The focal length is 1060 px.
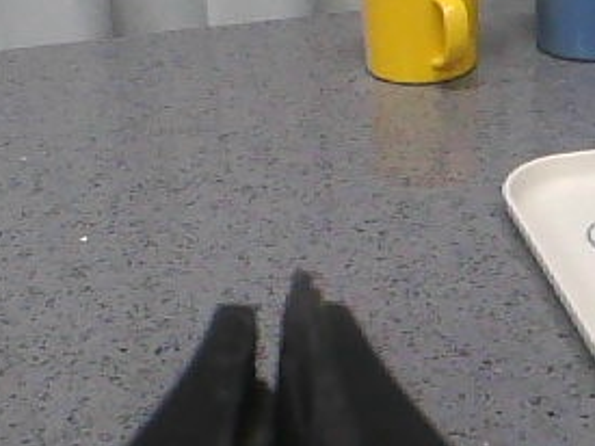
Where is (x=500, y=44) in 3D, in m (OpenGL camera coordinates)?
(0.127, 0.112, -0.659)

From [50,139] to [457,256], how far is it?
25.6 centimetres

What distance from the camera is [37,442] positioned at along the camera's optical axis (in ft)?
1.198

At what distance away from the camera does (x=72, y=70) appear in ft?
2.236

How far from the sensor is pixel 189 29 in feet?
2.419

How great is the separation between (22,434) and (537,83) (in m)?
0.358

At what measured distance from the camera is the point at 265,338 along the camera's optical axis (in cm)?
40.2

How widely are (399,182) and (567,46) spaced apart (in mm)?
182

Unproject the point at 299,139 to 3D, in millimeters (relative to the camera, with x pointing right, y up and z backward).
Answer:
(1, 44, -559)

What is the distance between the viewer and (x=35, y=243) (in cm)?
48.5

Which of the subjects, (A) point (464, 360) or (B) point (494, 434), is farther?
(A) point (464, 360)

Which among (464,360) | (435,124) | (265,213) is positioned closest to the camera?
(464,360)

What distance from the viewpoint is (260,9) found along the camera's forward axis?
732 millimetres

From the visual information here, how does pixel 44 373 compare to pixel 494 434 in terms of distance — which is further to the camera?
pixel 44 373

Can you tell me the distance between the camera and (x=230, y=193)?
51.2 centimetres

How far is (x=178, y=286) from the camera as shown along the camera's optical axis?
44.2cm

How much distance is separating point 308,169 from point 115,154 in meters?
0.108

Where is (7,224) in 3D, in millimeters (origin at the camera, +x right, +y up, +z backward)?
(-138, 0, -504)

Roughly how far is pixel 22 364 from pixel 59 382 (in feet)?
0.067

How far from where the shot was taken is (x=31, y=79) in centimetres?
67.6

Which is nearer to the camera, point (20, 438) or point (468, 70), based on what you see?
point (20, 438)

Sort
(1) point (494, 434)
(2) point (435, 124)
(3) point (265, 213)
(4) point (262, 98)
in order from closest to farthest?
(1) point (494, 434)
(3) point (265, 213)
(2) point (435, 124)
(4) point (262, 98)

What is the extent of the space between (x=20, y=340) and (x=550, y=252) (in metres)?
0.215
